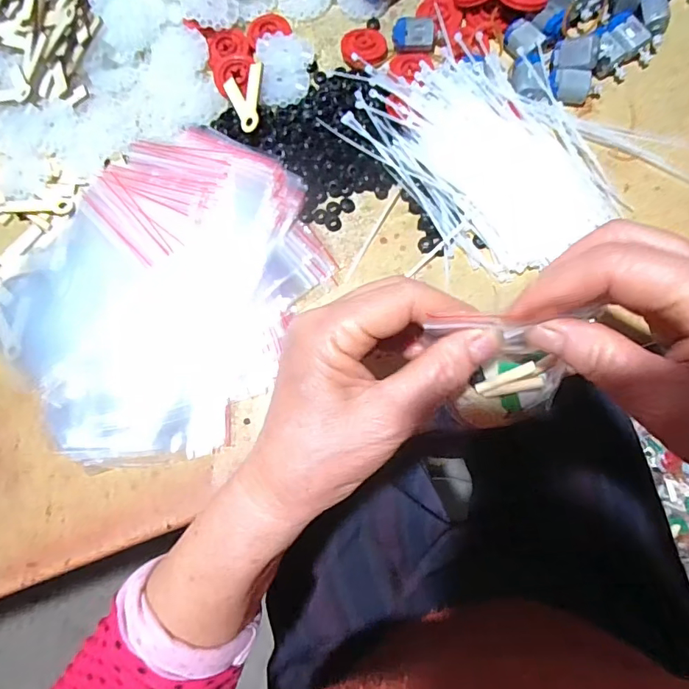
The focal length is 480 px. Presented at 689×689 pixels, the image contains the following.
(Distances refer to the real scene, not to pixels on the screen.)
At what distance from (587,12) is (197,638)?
0.44 meters

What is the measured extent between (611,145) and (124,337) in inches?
13.47

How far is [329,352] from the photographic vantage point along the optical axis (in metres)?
0.20

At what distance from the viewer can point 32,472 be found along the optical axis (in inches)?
12.36

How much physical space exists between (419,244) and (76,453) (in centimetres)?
26.0

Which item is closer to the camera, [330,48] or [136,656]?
[136,656]

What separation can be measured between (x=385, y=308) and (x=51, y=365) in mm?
246

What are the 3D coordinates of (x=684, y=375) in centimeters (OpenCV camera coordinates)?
(12.0, 1.1, 16.9)

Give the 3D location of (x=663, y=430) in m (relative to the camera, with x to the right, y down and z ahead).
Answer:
(0.117, 0.031, 0.175)

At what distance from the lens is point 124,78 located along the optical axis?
351mm

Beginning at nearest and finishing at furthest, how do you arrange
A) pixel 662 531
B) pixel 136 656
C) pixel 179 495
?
1. pixel 136 656
2. pixel 179 495
3. pixel 662 531

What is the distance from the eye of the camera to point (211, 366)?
0.31 meters

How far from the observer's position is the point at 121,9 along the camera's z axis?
0.34 m

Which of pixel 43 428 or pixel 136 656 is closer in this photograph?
pixel 136 656

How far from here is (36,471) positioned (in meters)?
0.31

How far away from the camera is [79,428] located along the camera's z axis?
0.31m

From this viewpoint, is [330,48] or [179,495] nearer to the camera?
[179,495]

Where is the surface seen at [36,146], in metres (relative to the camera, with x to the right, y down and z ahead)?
(-0.222, -0.142, 0.345)

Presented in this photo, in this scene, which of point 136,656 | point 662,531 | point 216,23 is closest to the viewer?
point 136,656

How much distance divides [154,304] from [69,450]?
0.355 ft

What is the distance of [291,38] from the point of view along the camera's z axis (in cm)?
34.1

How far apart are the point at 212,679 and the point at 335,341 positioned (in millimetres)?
190

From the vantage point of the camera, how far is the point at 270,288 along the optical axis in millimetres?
315
